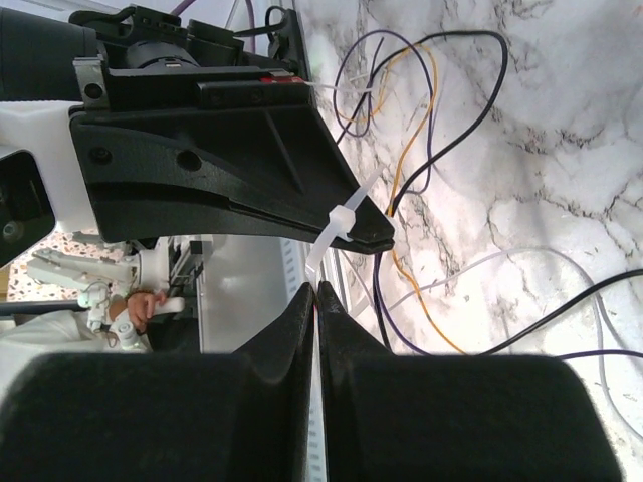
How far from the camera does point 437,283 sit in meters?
0.259

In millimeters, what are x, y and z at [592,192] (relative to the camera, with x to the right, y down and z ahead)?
(124, -23, 180)

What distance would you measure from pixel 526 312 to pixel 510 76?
13.0 centimetres

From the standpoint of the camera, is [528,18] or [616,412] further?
[528,18]

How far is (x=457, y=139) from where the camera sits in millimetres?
249

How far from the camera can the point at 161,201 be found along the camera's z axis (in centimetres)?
16.1

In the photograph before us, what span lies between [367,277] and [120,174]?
0.703ft

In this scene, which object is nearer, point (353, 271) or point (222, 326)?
point (353, 271)

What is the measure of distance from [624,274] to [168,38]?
0.960ft

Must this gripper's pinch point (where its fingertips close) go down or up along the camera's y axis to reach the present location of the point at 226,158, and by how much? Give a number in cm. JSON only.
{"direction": "up", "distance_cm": 5.3}

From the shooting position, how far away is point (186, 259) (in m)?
0.831

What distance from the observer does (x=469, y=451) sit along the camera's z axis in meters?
0.029

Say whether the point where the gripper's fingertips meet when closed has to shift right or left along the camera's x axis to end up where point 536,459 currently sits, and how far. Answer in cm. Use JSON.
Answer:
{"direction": "right", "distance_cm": 2.1}

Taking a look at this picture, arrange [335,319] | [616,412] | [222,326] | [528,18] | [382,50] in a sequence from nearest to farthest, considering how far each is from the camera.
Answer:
[335,319] → [616,412] → [528,18] → [382,50] → [222,326]

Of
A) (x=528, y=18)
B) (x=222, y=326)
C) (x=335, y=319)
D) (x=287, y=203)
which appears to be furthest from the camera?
(x=222, y=326)

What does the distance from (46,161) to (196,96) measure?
2.64 inches

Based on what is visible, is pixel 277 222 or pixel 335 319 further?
pixel 277 222

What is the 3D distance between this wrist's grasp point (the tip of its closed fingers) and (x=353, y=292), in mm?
199

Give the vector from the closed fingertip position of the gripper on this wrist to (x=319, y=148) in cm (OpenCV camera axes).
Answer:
(0.4, -6.0, 2.5)

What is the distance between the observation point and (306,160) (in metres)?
0.168

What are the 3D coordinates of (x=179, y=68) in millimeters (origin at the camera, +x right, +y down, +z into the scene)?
(-64, -77, 173)

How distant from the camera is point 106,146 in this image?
0.145 metres

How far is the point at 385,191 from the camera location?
30.9 cm

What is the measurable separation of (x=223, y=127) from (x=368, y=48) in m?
0.219

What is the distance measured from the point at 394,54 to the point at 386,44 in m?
0.017

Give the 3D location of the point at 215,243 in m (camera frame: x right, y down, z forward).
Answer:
(-0.200, 0.001, 0.728)

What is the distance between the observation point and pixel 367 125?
331 millimetres
